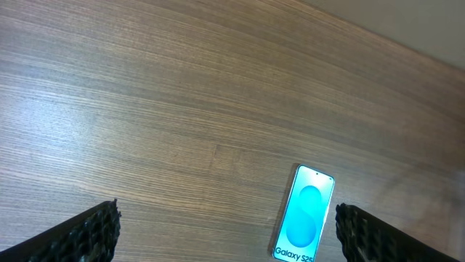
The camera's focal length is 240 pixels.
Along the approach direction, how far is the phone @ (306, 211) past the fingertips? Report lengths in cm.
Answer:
20.3 centimeters in the pointing direction.
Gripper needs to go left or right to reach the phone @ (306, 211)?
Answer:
Right, judging by the image.
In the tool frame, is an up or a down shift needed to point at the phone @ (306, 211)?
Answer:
It's down in the gripper's frame.
